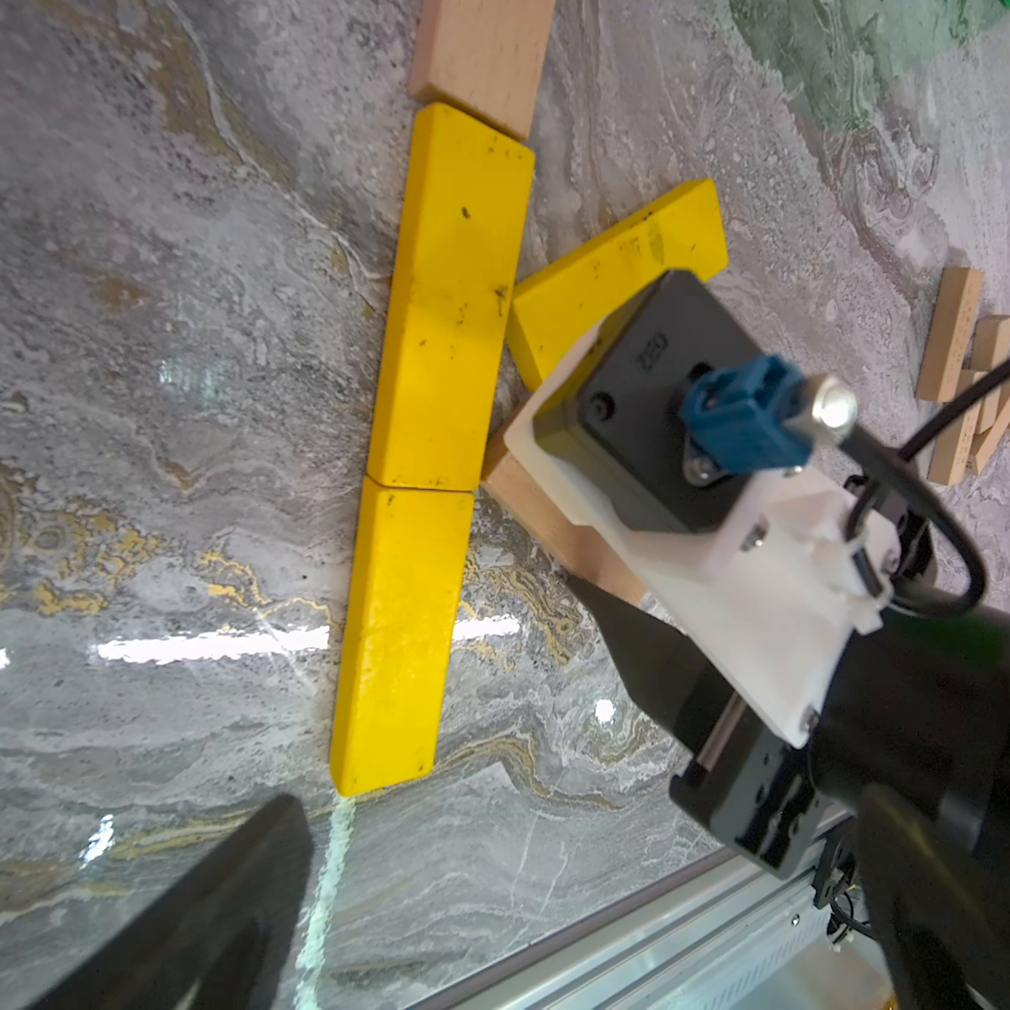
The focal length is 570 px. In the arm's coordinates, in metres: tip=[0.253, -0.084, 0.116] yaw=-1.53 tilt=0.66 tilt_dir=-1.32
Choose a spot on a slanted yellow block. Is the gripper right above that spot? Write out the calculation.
Slanted yellow block: pixel (413, 523)
Spot straight below the gripper: (395, 598)
Error right in the image ≈ 0.007 m
Error up in the image ≈ 0.020 m
Image right, in the arm's axes = (cos(yaw), sin(yaw)) = (cos(-1.53), sin(-1.53)) = (0.041, -0.999)
Image up, in the arm's axes = (-sin(yaw), cos(yaw)) = (0.999, 0.041)
Move = error right × image right + error up × image up = 0.007 × (0.041, -0.999) + 0.020 × (0.999, 0.041) = (0.020, -0.006) m
New position = tip + move = (0.253, -0.084) + (0.020, -0.006) = (0.273, -0.090) m
Distance to move = √(0.020² + (-0.006)²) = 0.021 m
Lined up (within 0.02 m)? 0.021 ≥ 0.02, so no
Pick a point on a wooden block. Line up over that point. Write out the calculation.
Wooden block: pixel (481, 39)
Spot straight below the gripper: (395, 598)
Error right in the image ≈ 0.036 m
Error up in the image ≈ 0.132 m
Image right, in the arm's axes = (cos(yaw), sin(yaw)) = (cos(-1.53), sin(-1.53)) = (0.041, -0.999)
Image up, in the arm's axes = (-sin(yaw), cos(yaw)) = (0.999, 0.041)
Move = error right × image right + error up × image up = 0.036 × (0.041, -0.999) + 0.132 × (0.999, 0.041) = (0.133, -0.031) m
New position = tip + move = (0.253, -0.084) + (0.133, -0.031) = (0.386, -0.115) m
Distance to move = √(0.133² + (-0.031)²) = 0.137 m
Lined up before moving (within 0.02 m)? 0.137 ≥ 0.02, so no
